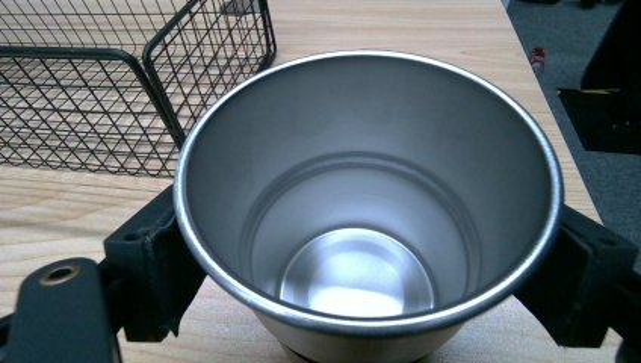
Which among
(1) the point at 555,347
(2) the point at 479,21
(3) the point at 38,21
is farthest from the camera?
(3) the point at 38,21

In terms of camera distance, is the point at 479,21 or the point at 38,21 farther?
the point at 38,21

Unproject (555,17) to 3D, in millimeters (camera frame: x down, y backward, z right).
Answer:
(-746, -1485, 1073)

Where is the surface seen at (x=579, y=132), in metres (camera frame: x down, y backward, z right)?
(-0.144, -0.957, 0.763)

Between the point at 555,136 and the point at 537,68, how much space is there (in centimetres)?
128.6

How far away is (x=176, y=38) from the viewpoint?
0.298 metres

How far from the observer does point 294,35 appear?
0.937ft

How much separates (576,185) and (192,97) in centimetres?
23.7

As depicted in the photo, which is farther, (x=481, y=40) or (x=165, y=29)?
(x=481, y=40)

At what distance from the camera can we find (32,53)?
0.404ft

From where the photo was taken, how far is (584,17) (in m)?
1.466

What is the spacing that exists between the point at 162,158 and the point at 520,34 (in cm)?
167.1

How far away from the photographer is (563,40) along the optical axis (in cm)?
135.3

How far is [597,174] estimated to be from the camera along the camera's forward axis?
2.888 ft

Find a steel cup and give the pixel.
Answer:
(366, 204)

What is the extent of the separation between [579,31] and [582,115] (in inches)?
26.08

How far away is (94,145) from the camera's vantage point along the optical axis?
0.682 feet

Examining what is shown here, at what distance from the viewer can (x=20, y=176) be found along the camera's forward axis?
0.196 meters
